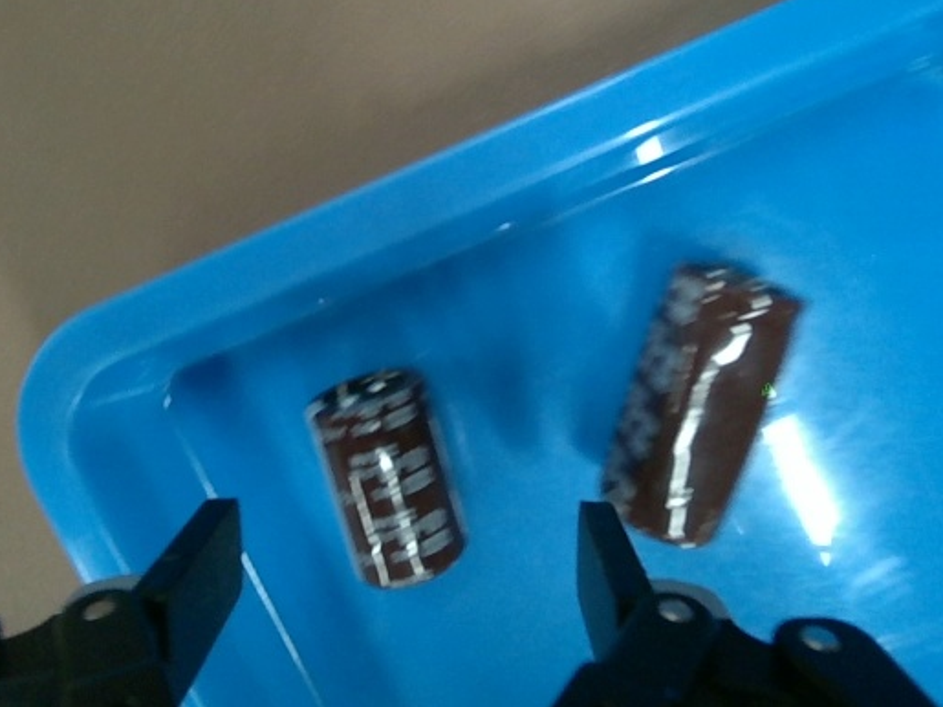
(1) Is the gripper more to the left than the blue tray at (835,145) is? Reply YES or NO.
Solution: YES.
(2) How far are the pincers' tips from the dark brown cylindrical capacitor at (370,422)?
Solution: I'd put it at 31 mm.
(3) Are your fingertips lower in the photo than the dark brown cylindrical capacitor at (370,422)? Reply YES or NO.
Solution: YES.
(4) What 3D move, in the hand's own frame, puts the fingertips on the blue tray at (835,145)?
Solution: You'd move 100 mm to the right, 94 mm up and 8 mm forward.
